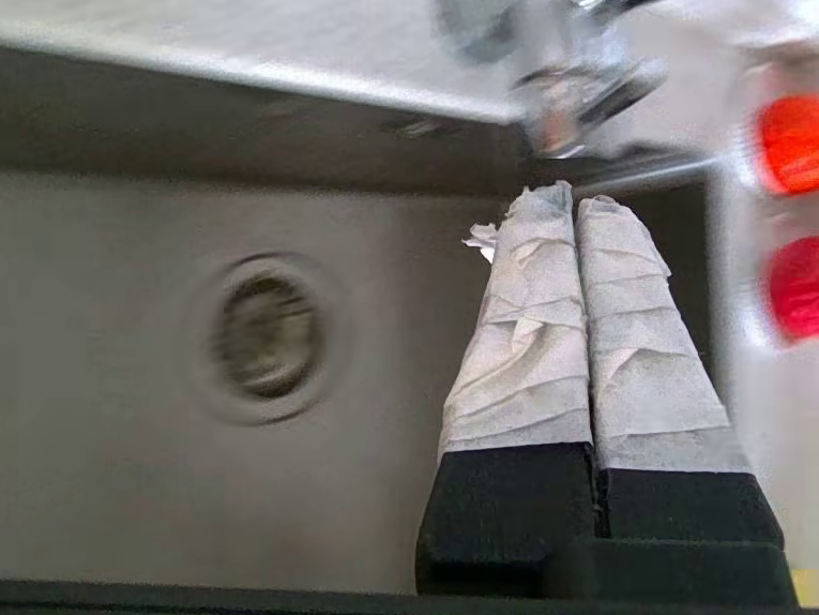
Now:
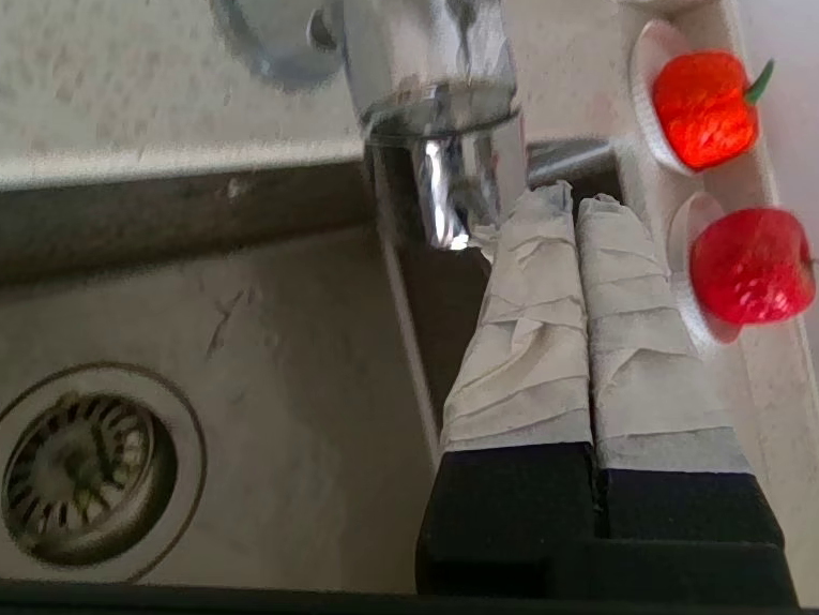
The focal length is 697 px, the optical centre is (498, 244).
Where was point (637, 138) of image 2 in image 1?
[730, 159]
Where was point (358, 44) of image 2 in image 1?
[520, 39]
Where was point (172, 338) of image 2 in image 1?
[339, 250]
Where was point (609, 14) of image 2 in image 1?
[723, 53]
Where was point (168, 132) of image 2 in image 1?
[395, 77]
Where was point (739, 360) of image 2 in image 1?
[791, 370]
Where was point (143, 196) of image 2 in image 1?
[365, 120]
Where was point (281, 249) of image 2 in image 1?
[427, 203]
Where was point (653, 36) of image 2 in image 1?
[763, 77]
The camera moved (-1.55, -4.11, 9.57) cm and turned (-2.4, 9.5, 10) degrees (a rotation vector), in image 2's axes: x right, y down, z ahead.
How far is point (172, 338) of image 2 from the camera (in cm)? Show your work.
In image 1: (339, 250)
Lens distortion: small
Without the rotation = (339, 250) rotated by (2.4, -9.5, -10) degrees = (213, 260)
Parallax in y = 260 - 338 = -78 px
Pixels from centre = 260 - 244 = 16 px
Depth = (focal length * move down - pixels from centre * move ahead) / parallax = (697 * (-4.11) - 16 * 9.57) / (-78) = (-2864.67 - 153.12) / (-78) = -3017.79 / (-78) = 38.7 cm
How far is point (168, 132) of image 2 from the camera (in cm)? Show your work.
In image 1: (395, 77)
Lens distortion: small
Without the rotation = (395, 77) rotated by (2.4, -9.5, -10) degrees = (239, 70)
Parallax in x = 239 - 168 = 71 px
Pixels from centre = 239 - 498 = -259 px
Depth = (focal length * move right - pixels from centre * move ahead) / parallax = (697 * (-1.55) - (-259) * 9.57) / 71 = (-1080.35 - (-2478.63)) / 71 = 1398.28 / 71 = 19.7 cm
